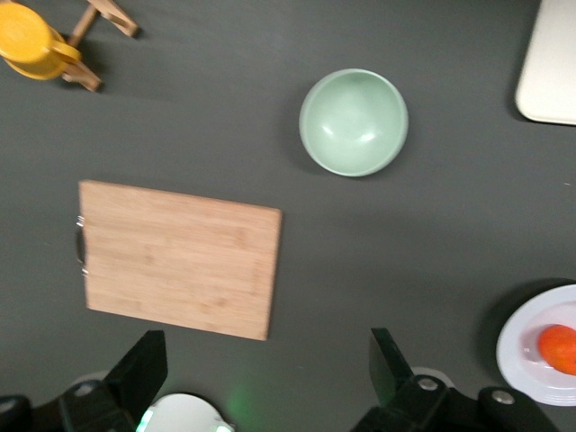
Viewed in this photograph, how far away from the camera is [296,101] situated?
0.505 metres

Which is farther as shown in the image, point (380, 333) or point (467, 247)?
point (467, 247)

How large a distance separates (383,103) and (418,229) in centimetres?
19.9

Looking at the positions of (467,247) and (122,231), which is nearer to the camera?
(467,247)

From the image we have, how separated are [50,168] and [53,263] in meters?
0.175

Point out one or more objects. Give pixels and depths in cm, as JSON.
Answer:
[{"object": "orange", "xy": [560, 348], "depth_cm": 51.9}, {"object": "plate", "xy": [526, 351], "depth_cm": 55.6}]

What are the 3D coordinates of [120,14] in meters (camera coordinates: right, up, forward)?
(-0.235, 0.282, 0.476)

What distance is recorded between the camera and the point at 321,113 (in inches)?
19.25

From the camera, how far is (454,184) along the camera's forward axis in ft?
1.685

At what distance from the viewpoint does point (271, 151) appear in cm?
52.9

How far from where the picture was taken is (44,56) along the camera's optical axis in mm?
433

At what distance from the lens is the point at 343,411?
2.140 ft

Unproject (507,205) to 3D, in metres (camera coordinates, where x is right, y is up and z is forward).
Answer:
(0.321, 0.021, 0.514)

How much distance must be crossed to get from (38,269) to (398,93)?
68.0 cm

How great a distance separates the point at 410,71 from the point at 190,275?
1.520ft

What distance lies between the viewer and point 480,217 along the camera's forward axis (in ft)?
1.715

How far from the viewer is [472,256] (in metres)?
0.541

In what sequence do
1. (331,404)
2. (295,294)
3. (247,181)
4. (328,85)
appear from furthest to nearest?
(331,404)
(295,294)
(247,181)
(328,85)
